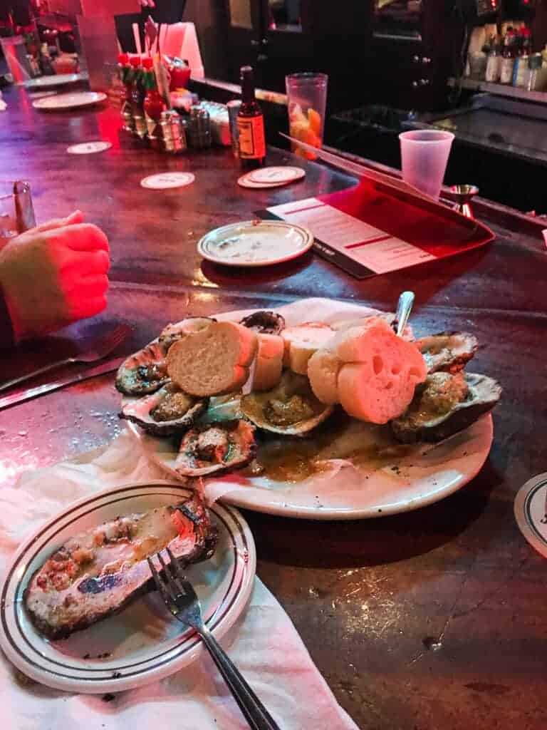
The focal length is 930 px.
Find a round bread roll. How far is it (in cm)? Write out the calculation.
Position in the image: (368, 371)
Edge pixels: (308, 371), (426, 372)
Size in pixels = sqrt((426 - 308)**2 + (372 - 371)**2) = 118 px
Real size ~ 8.8 cm
Distance = focal length * real size / size in pixels = 930 * 8.8 / 118 = 69.4 cm
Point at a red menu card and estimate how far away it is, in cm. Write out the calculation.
Position in the image: (382, 224)
Edge pixels: (262, 212), (491, 238)
Size in pixels = sqrt((491 - 262)**2 + (238 - 212)**2) = 230 px
Real size ~ 26.7 cm
Distance = focal length * real size / size in pixels = 930 * 26.7 / 230 = 108.0 cm
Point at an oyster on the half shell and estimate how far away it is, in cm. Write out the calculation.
Position in the image: (446, 406)
Edge pixels: (394, 433), (496, 382)
Size in pixels = sqrt((496 - 394)**2 + (433 - 382)**2) = 114 px
Real size ~ 8.5 cm
Distance = focal length * real size / size in pixels = 930 * 8.5 / 114 = 69.3 cm
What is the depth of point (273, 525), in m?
0.68
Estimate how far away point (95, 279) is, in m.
0.91
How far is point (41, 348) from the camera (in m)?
0.90
